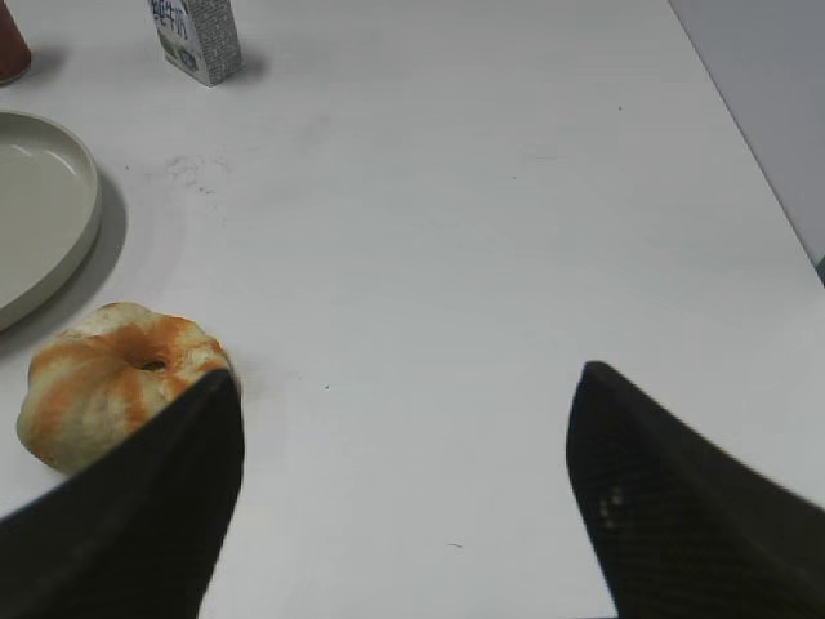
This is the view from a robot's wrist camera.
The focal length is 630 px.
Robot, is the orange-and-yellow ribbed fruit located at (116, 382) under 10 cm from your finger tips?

no

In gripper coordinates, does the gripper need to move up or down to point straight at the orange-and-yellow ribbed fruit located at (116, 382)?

down

